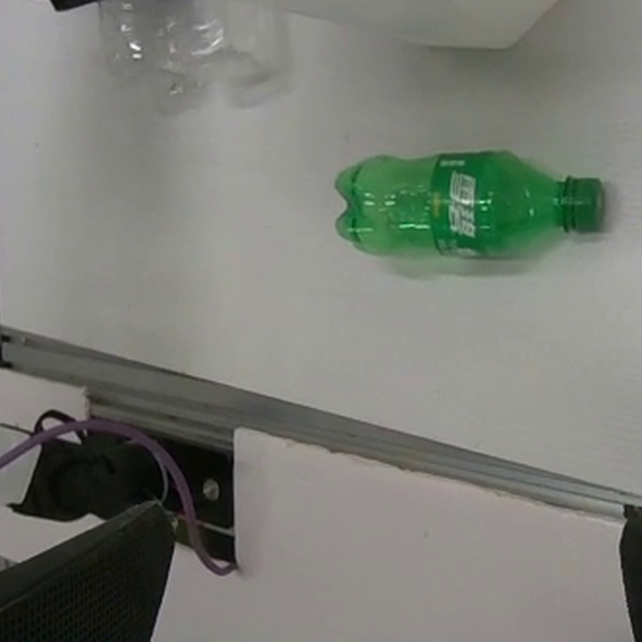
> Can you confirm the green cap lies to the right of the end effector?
Yes
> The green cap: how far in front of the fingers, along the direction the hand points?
Roughly 11.8 inches
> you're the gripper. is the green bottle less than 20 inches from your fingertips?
Yes
